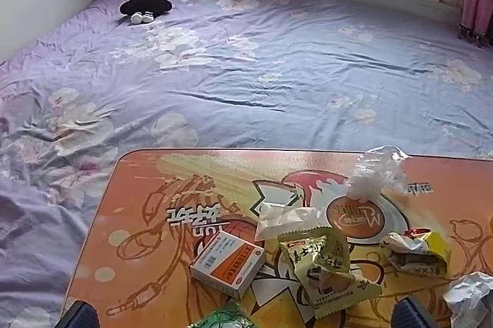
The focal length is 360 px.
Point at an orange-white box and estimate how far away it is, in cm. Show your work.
Location: (227, 264)
Edge pixels: (204, 247), (253, 278)
Apparent size = √((253 − 204)² + (278 − 247)²) = 58 px
Physical size ≈ 5.2 cm
Distance from the camera = focal length × physical size / apparent size = 360 × 5.2 / 58 = 32.3 cm
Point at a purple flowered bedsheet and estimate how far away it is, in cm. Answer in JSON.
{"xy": [277, 70], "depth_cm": 110.3}
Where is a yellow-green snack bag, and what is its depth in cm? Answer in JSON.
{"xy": [325, 269], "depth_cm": 27.5}
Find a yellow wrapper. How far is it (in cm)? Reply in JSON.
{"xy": [417, 254], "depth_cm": 31.6}
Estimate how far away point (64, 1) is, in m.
1.37
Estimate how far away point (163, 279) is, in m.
0.32
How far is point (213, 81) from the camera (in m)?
1.05
